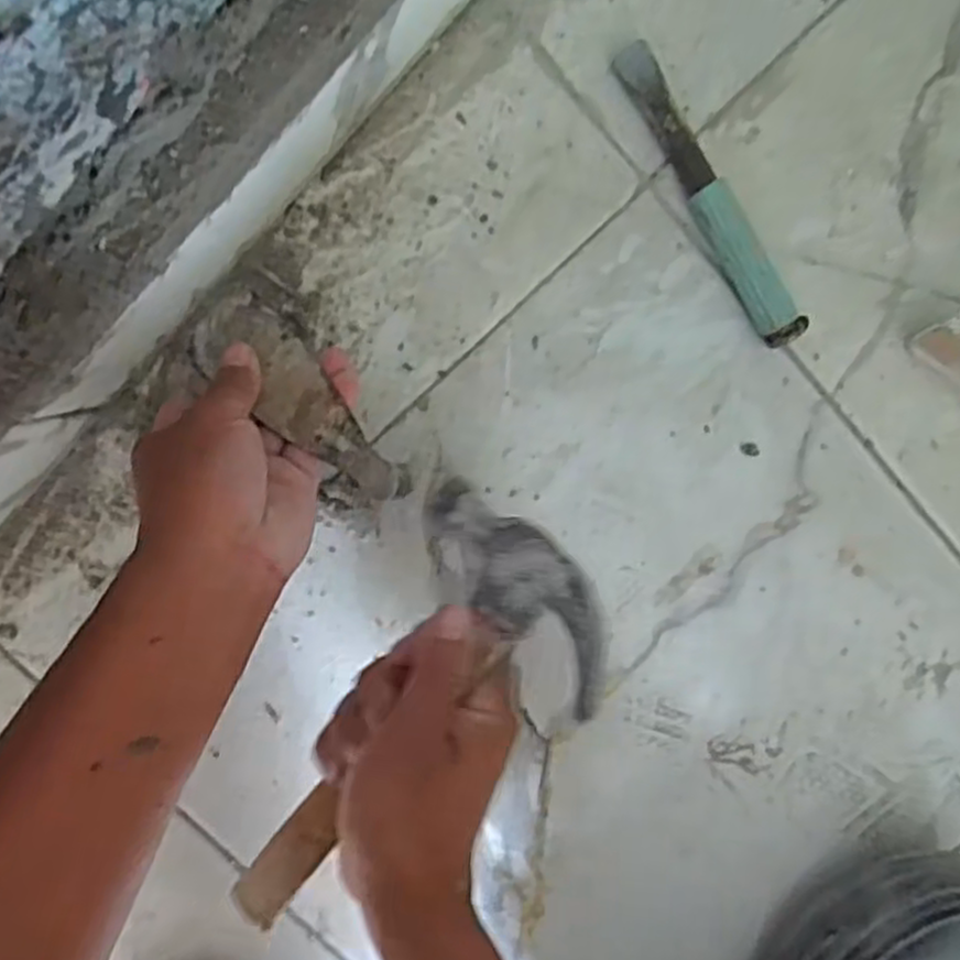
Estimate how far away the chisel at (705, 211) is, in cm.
40.8
